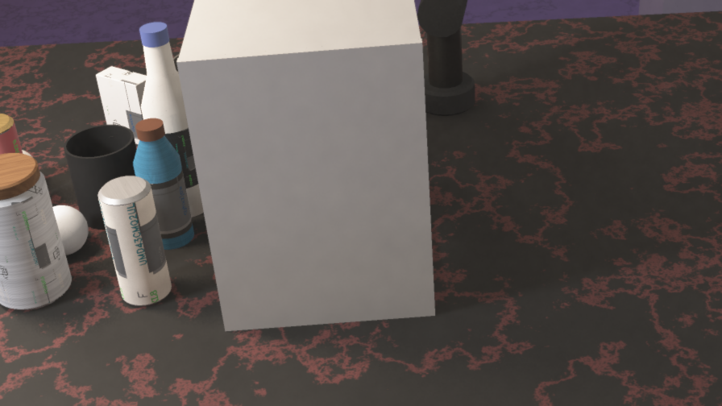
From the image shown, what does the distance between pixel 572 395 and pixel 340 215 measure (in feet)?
0.89

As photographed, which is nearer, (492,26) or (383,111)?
(383,111)

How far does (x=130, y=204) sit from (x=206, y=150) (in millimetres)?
133

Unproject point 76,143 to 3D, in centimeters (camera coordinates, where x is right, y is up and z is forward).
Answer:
(-33.7, 7.0, 128.1)

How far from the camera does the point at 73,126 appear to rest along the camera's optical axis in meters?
1.51

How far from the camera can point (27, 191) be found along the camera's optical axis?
1.09m

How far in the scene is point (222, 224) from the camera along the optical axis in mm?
1030

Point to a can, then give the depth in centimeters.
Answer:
(135, 240), 109.6 centimeters

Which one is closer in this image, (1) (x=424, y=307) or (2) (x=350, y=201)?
(2) (x=350, y=201)

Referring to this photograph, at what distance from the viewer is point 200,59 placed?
0.94 metres

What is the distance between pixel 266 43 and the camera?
0.96m

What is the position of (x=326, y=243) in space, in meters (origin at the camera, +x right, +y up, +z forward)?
(-0.033, -0.039, 1.045)

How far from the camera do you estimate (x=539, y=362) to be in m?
1.02

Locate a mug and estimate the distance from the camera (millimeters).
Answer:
[98,167], 1231 millimeters

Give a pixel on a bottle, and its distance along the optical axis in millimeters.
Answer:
(163, 183), 1186 millimeters

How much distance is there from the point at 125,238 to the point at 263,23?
0.27 m

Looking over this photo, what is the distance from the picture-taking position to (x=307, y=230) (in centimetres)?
103.6

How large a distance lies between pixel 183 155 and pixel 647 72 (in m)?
0.68

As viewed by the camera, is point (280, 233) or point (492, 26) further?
point (492, 26)

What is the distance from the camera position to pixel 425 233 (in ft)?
3.42
